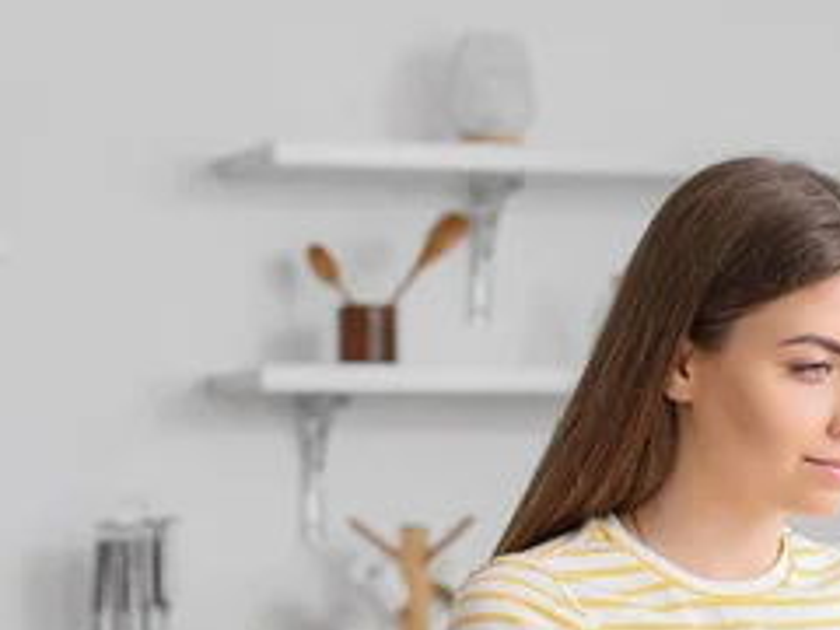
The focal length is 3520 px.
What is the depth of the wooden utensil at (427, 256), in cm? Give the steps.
Opposite edges: (391, 296), (471, 222)
True size parallel to the image plane ≈ 15.0 cm
Size in pixels = sqrt((471 - 391)^2 + (296 - 222)^2) = 109 px
Distance from the camera = focal length * true size / size in pixels = 3520 * 15.0 / 109 = 484.4 cm
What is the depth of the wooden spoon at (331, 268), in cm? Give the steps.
Opposite edges: (306, 245), (350, 301)
True size parallel to the image plane ≈ 9.8 cm
Size in pixels = sqrt((350 - 306)^2 + (301 - 245)^2) = 71 px
Distance from the camera = focal length * true size / size in pixels = 3520 * 9.8 / 71 = 485.9 cm
